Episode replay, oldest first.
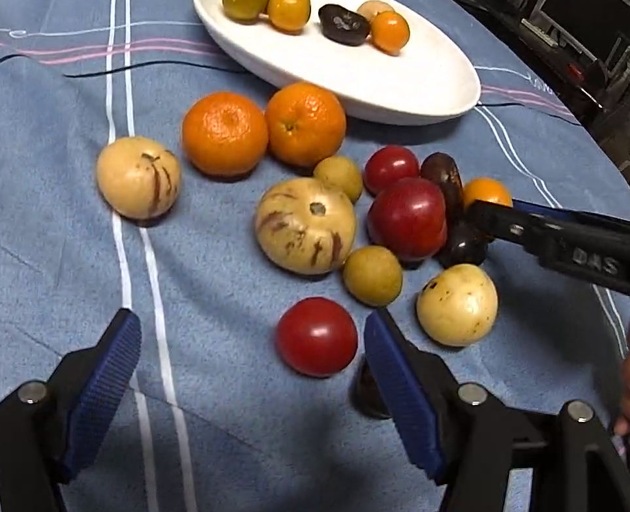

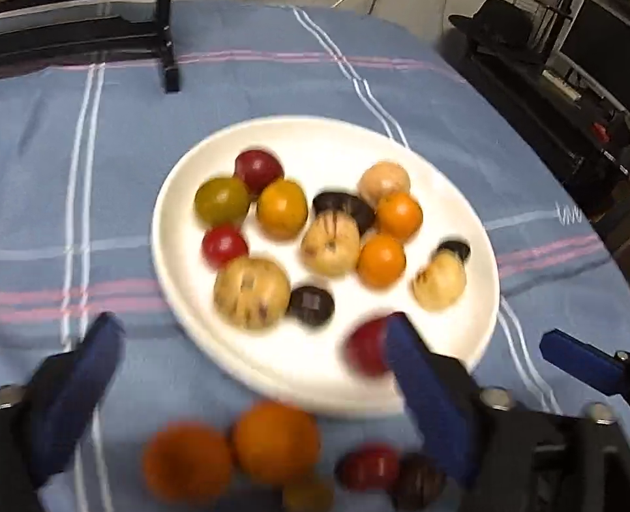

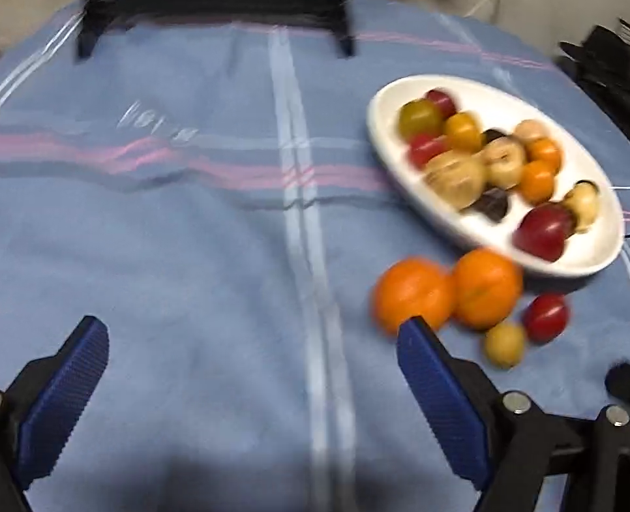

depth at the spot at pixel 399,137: 32 cm
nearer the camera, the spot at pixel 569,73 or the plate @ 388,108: the plate @ 388,108
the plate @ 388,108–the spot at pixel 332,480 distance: 29 cm
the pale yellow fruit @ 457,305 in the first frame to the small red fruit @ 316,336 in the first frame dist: 7 cm
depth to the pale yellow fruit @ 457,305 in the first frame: 17 cm
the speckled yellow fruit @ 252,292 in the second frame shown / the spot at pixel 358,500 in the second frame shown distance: 14 cm
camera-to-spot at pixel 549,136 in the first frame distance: 36 cm
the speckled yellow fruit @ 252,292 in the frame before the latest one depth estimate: 22 cm
